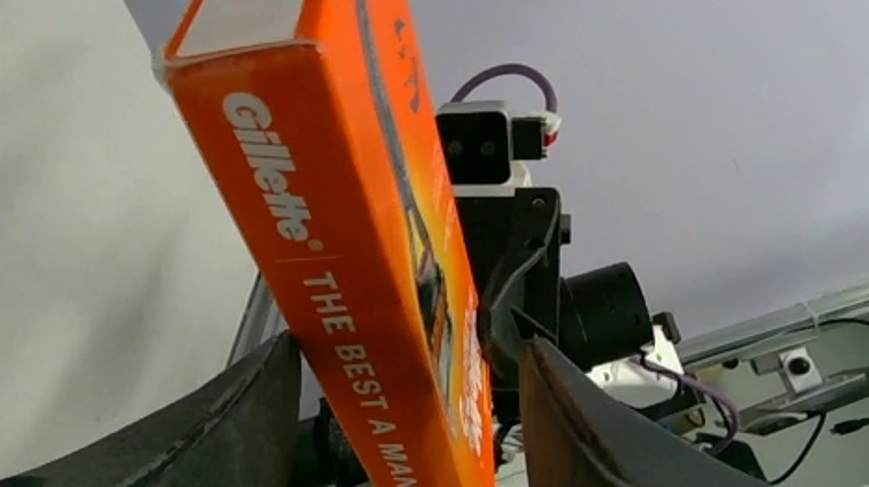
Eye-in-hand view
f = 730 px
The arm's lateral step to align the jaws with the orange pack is 14 millimeters left.
